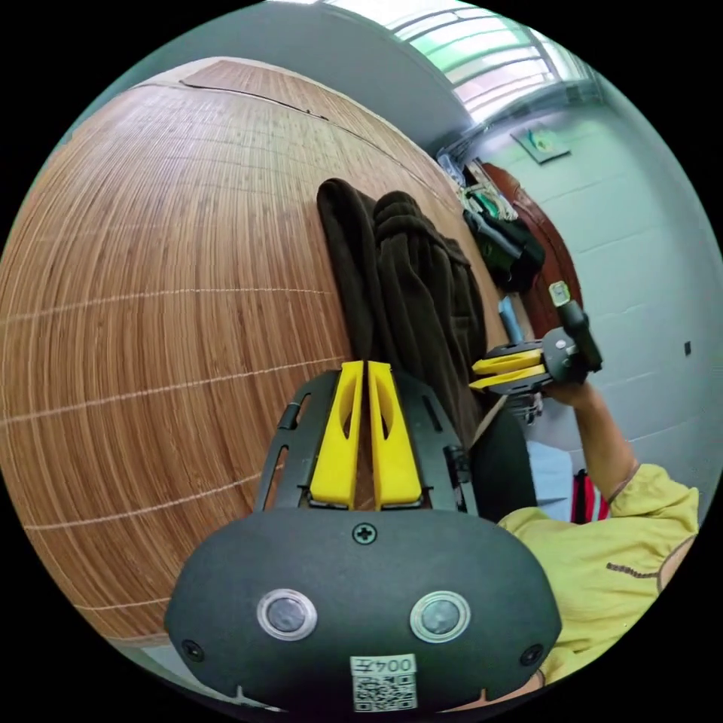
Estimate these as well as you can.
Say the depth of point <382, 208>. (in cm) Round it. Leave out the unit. 20
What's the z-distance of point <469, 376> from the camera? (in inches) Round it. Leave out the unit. 13
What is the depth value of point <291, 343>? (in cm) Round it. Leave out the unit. 16
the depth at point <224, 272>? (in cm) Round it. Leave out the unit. 13
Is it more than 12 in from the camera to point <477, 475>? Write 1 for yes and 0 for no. 1
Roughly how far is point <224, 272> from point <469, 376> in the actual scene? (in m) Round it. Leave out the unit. 0.35
